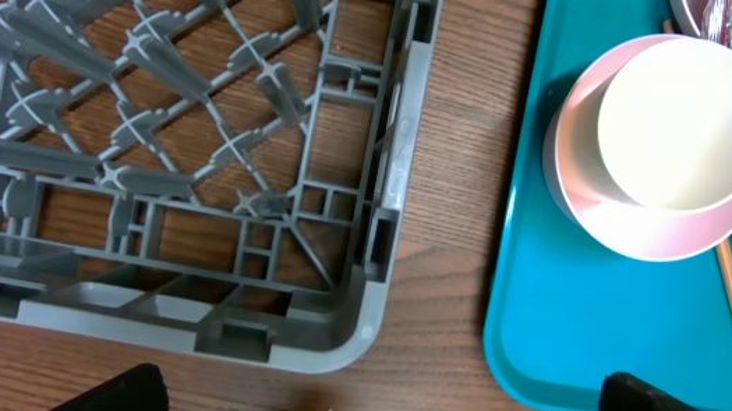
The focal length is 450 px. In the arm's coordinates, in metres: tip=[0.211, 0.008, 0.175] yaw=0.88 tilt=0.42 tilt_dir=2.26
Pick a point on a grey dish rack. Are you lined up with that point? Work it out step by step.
Grey dish rack: at (10, 279)
Going straight down, the gripper lands at: (363, 309)
Offset right in the image ≈ -0.151 m
Offset up in the image ≈ 0.006 m
Image right, in the arm's axes = (cos(yaw), sin(yaw)) = (cos(0.88), sin(0.88)) = (0.637, 0.771)
Image up, in the arm's axes = (-sin(yaw), cos(yaw)) = (-0.771, 0.637)
Move = offset right × image right + offset up × image up = -0.151 × (0.637, 0.771) + 0.006 × (-0.771, 0.637) = (-0.101, -0.113) m
Goal = tip + move = (0.211, 0.008) + (-0.101, -0.113) = (0.110, -0.105) m
Distance to move = √((-0.101)² + (-0.113)²) = 0.152 m
Lined up (within 0.02 m)? 0.152 ≥ 0.02, so no
